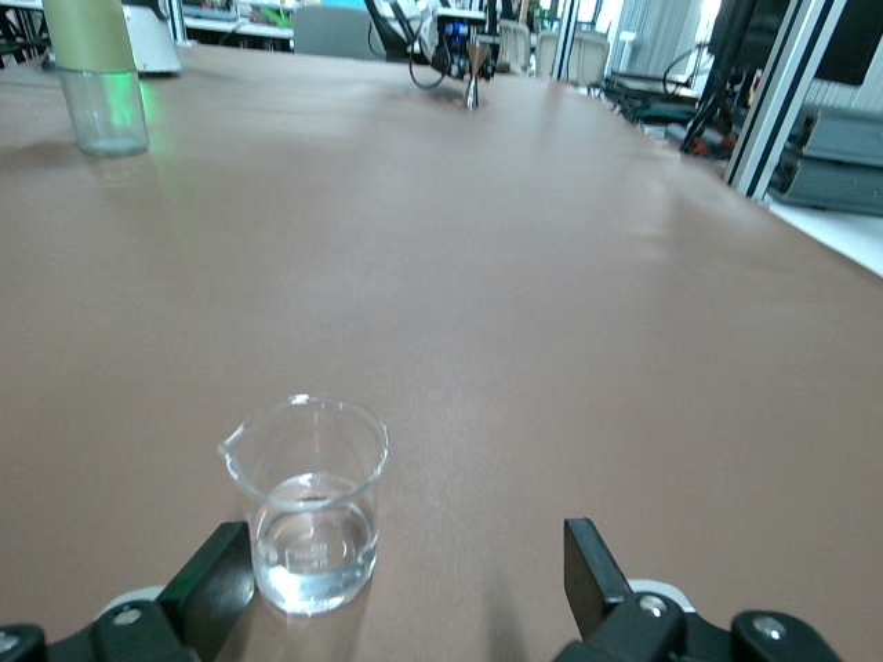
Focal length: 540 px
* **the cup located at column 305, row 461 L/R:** left
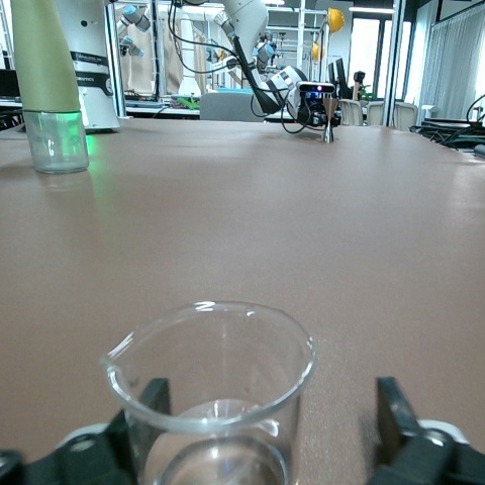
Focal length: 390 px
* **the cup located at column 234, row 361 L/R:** left
